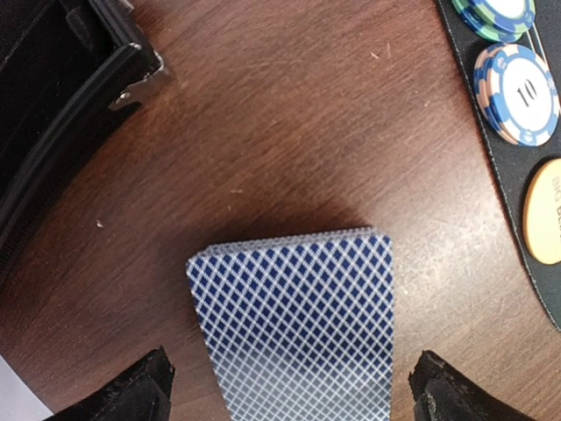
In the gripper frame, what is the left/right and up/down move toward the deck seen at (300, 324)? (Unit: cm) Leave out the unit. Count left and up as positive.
[-0.3, 2.1]
